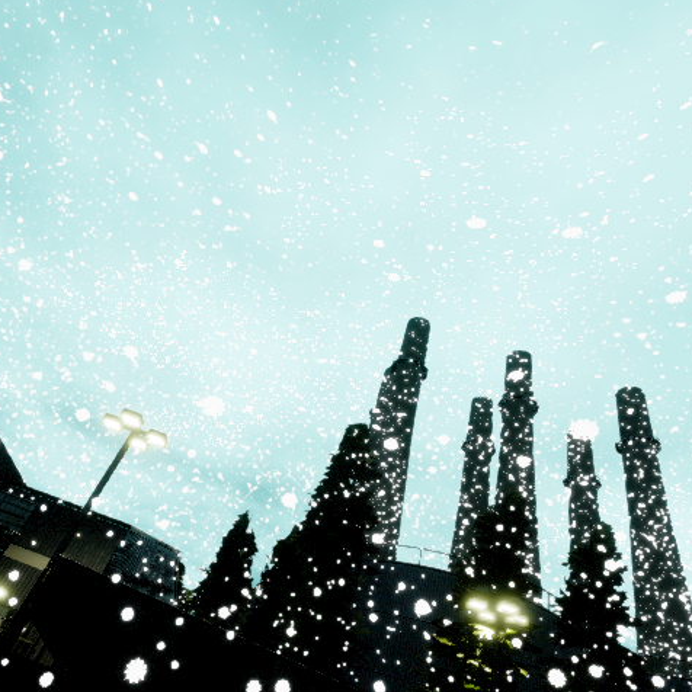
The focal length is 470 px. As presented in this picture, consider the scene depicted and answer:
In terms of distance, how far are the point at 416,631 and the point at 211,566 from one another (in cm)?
1323

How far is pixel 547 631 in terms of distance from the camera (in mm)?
27279

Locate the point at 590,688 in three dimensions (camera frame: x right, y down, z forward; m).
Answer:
(11.18, 15.91, 21.50)

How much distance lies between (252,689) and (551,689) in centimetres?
2412

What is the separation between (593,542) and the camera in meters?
26.4

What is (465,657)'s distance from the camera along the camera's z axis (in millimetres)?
19519

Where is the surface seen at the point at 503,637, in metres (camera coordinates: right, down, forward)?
(7.08, 13.40, 21.04)

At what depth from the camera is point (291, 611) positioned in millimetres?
22928

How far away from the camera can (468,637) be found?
68.9 feet

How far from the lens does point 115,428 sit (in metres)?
16.7

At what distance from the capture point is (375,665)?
24986mm

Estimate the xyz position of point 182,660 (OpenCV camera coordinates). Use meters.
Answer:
(-3.94, 7.58, 10.28)

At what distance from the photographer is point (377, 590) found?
2801 cm

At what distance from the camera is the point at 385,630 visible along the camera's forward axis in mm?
26140

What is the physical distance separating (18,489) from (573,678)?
26.8 metres

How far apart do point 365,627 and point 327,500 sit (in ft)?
26.4

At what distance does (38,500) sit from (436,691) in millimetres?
18423
